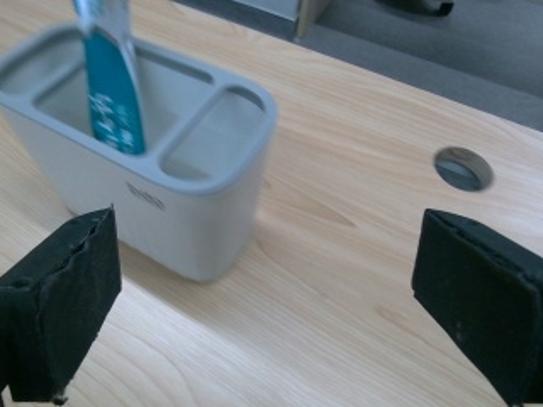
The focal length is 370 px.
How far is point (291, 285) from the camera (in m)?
0.251
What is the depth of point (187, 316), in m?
0.237
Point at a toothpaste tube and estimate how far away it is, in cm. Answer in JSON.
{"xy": [104, 17], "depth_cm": 17.3}
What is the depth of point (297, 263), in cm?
26.0
